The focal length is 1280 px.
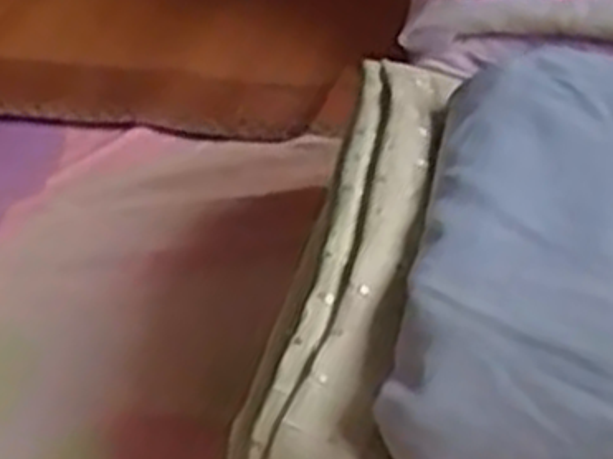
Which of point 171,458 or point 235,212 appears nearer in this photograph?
point 171,458

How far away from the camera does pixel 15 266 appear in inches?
27.94

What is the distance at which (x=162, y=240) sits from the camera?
2.301 feet

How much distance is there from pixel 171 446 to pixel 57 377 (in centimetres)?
8.5

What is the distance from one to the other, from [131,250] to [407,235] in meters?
0.204

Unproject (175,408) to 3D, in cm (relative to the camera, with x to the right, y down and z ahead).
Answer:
(-6.0, 8.3, 60.8)

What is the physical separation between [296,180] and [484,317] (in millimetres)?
241

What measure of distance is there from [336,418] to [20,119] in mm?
370

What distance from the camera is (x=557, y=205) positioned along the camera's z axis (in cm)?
52.1

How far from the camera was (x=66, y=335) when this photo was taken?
66.5cm

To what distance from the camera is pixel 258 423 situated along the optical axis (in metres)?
0.503

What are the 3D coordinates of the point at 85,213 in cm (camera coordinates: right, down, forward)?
(-12.2, -0.9, 72.6)

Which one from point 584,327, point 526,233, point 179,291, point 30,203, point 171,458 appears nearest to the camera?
point 584,327

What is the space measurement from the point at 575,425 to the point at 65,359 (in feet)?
0.982

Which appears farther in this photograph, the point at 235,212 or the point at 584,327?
the point at 235,212

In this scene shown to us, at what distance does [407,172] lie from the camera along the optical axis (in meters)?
0.569

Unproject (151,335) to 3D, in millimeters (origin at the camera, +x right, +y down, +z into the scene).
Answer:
(-77, 53, 652)

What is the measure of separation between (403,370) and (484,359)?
0.106ft

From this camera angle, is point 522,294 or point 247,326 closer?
point 522,294

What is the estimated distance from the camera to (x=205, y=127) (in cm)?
76.3

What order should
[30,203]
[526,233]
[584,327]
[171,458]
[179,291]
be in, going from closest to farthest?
[584,327]
[526,233]
[171,458]
[179,291]
[30,203]

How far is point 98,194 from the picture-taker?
2.406 feet

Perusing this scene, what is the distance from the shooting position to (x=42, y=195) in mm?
739
